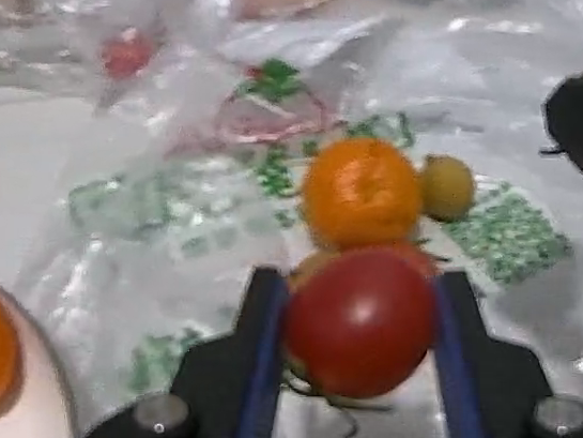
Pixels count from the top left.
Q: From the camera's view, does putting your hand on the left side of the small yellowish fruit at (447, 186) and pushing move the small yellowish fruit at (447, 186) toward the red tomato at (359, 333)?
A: No
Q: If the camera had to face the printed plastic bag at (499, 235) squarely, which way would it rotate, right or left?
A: Right
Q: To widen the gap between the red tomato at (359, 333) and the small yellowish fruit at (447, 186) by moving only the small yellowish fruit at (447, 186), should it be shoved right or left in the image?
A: Right
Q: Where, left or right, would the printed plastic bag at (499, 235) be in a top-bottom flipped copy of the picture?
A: Right
